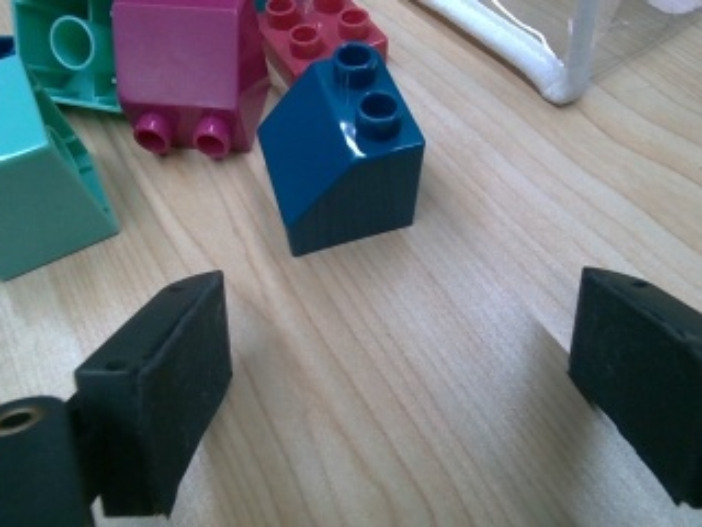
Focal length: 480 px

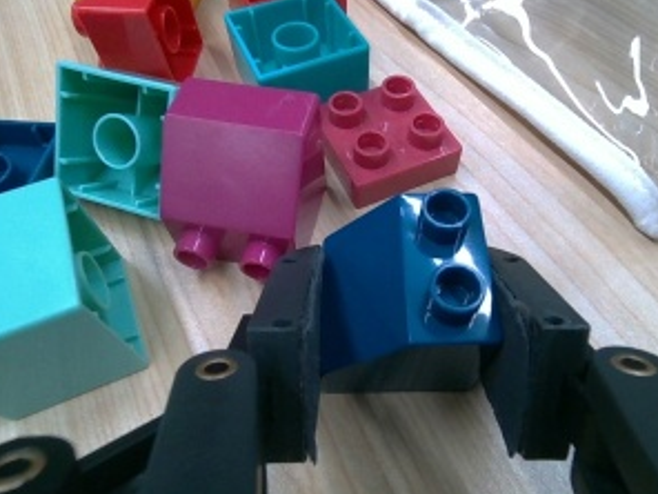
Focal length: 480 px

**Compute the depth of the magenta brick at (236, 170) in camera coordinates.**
About 105 millimeters

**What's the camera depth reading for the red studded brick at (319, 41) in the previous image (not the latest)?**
About 135 millimeters

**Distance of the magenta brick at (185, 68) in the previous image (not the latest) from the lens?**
About 118 millimeters

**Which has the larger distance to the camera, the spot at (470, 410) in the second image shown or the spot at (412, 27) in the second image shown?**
The spot at (412, 27) in the second image shown

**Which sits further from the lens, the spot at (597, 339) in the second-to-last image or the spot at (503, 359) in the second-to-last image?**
The spot at (503, 359) in the second-to-last image

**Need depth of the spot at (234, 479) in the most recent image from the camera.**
About 48 millimeters

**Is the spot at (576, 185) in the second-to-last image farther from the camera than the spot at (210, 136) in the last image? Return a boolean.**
True

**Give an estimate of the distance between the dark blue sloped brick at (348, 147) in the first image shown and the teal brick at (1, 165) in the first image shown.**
About 67 millimeters

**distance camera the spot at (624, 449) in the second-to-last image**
About 94 millimeters

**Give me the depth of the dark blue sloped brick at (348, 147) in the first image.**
About 98 millimeters

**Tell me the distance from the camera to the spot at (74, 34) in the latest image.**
About 176 millimeters

